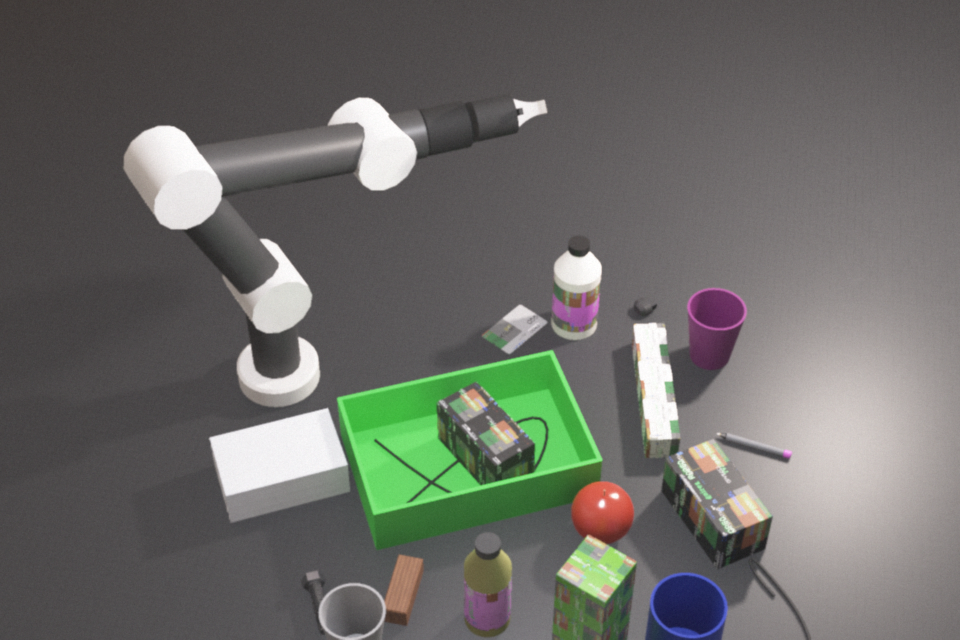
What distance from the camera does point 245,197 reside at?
2428mm

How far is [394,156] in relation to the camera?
201.6 centimetres

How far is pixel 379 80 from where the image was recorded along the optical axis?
2639mm

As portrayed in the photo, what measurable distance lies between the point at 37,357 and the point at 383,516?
0.61 m

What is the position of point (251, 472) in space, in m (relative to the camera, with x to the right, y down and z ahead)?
(-0.293, 0.195, 1.971)

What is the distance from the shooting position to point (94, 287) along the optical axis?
7.504 ft

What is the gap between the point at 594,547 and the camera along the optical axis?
1695 mm

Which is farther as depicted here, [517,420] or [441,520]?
[517,420]

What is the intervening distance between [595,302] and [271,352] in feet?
1.51

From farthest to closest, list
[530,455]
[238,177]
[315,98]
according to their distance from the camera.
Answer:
[315,98] → [530,455] → [238,177]

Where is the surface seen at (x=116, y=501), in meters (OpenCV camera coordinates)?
(-0.475, 0.237, 2.011)

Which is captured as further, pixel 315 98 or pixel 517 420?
pixel 315 98

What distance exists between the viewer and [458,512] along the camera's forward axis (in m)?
1.95

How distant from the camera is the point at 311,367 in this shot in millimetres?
2129

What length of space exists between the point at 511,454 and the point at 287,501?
29.8cm

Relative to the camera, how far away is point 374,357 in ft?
7.18

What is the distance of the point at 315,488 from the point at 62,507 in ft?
1.09
